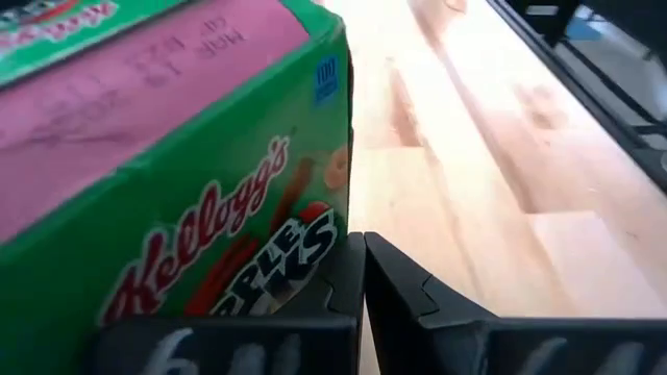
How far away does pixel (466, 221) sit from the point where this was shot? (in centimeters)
18 centimeters.

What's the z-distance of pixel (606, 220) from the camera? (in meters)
0.19 meters.

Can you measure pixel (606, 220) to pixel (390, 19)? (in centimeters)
26 centimeters.

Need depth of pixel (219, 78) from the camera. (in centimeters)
6 centimeters.

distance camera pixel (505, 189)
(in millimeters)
200 millimeters.

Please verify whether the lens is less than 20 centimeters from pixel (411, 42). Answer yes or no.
No.

